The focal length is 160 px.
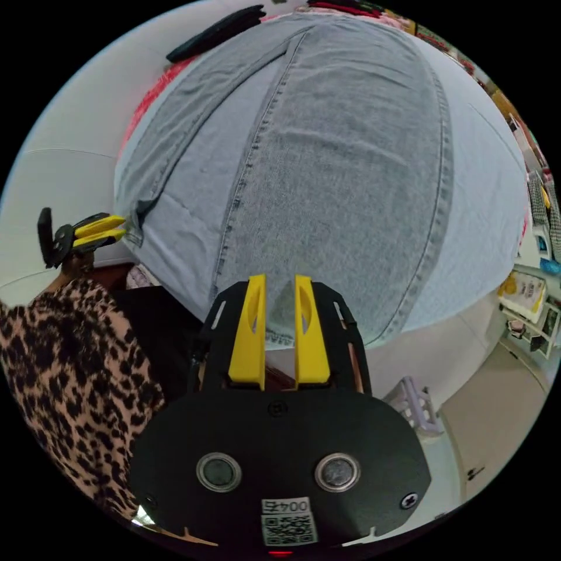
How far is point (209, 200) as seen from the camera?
20.8cm

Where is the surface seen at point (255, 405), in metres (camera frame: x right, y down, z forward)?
(-0.008, 0.040, 0.046)

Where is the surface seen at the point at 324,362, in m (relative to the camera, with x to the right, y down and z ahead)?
(0.019, 0.034, 0.065)

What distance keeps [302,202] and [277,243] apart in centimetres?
5.8

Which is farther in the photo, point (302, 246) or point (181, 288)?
point (181, 288)

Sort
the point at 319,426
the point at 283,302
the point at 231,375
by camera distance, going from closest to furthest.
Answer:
the point at 319,426
the point at 231,375
the point at 283,302

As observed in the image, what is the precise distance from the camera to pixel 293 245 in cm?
18.6

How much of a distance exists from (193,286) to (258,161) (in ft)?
0.710

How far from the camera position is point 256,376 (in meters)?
0.061

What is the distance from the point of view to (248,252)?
0.671 ft

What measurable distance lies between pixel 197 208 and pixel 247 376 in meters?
0.250

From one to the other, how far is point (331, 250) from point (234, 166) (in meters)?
0.177

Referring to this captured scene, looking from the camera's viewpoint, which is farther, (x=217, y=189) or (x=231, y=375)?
(x=217, y=189)

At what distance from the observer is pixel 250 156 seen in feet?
0.578

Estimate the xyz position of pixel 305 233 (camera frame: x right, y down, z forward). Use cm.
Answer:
(2.9, -6.0, 17.9)

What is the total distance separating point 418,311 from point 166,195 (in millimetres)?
443

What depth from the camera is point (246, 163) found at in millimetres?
179

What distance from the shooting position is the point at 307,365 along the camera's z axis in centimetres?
6.5

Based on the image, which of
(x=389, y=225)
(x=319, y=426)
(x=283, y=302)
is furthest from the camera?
(x=283, y=302)

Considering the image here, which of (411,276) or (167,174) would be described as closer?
(411,276)

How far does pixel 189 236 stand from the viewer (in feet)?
0.760

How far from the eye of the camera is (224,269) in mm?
221

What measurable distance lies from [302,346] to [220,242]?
193 millimetres
